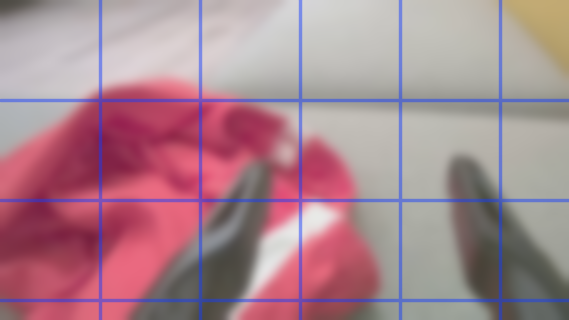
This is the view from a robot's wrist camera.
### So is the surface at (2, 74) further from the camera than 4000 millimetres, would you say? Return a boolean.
false

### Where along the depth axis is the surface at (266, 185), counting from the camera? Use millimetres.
108 millimetres

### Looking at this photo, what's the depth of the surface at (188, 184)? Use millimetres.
259 millimetres

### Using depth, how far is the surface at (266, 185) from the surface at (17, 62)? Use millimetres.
2050 millimetres

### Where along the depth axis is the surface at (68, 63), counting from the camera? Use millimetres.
1803 millimetres

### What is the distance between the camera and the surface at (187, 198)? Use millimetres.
251 millimetres

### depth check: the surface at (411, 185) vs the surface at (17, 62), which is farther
the surface at (17, 62)

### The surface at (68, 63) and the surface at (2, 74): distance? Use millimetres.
216 millimetres

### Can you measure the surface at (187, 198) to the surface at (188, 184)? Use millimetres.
11 millimetres

